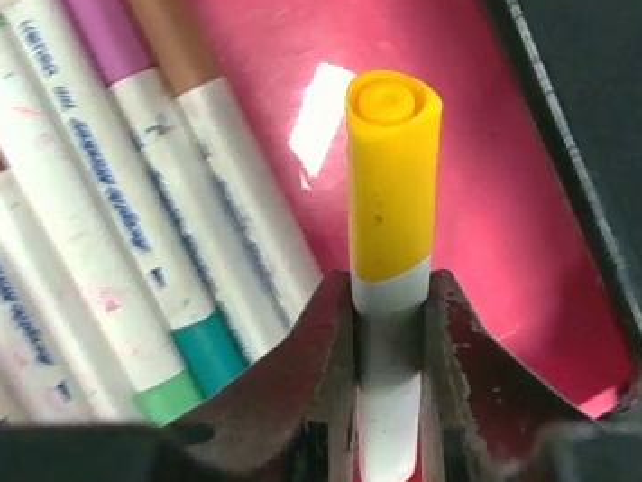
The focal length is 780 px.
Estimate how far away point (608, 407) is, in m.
0.186
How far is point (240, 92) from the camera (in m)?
0.183
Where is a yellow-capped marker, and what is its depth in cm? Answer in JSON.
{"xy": [394, 105], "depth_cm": 9.8}
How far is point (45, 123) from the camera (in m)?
0.167
